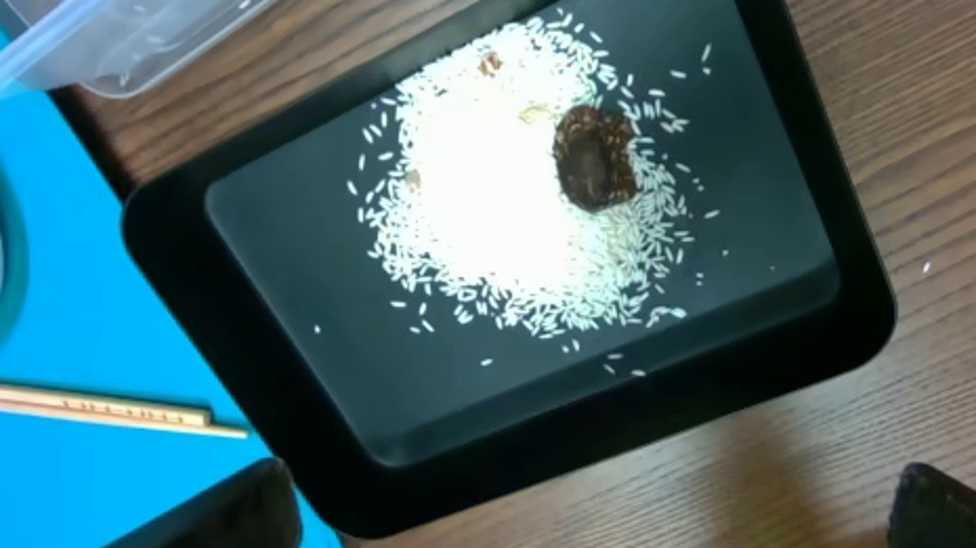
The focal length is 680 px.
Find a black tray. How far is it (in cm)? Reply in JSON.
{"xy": [412, 433], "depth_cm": 34.4}
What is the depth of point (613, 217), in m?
0.30
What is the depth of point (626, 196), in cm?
29.2
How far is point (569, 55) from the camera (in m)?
0.28
